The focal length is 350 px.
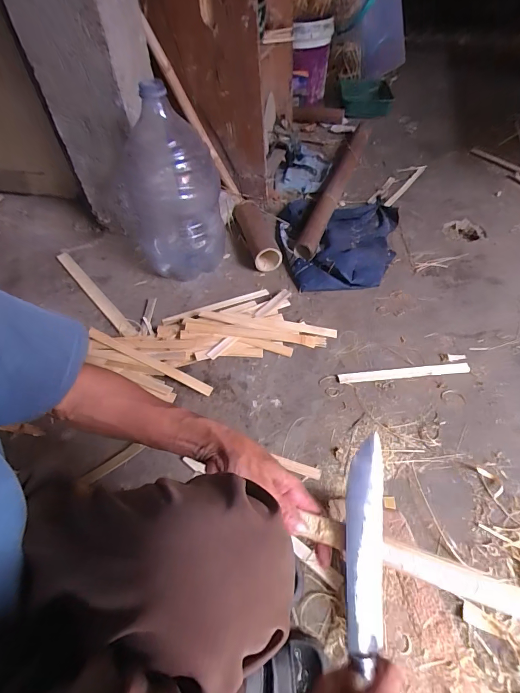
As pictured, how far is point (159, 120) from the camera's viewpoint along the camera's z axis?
32.85 inches

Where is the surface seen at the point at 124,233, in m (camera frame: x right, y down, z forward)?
(-0.449, -0.375, 1.179)

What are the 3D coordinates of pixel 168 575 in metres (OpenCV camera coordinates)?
(-0.048, 0.122, 0.188)

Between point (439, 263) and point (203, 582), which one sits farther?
point (439, 263)

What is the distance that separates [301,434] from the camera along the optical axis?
73.7 centimetres

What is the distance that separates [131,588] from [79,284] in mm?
1052

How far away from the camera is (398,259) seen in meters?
1.086

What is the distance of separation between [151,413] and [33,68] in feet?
3.318

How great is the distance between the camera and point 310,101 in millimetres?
1905

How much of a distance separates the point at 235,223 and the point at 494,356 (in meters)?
0.867

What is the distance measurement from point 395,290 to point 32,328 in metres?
0.898

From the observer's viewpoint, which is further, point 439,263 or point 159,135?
point 439,263

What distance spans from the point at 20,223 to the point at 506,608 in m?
1.584

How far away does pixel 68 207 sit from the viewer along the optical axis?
1.338 metres

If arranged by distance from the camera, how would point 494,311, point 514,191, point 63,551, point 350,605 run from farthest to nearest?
1. point 514,191
2. point 494,311
3. point 350,605
4. point 63,551

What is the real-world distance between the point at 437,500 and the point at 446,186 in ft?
3.959

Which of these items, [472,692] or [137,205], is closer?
[472,692]

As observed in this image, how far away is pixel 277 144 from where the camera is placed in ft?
4.663

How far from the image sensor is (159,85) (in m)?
0.815

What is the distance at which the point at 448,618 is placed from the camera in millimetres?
505

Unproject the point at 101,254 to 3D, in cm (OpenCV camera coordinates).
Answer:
(-50.9, -29.4, 113.8)

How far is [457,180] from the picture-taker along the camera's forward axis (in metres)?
1.399

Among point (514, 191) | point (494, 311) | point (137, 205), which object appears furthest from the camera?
point (514, 191)
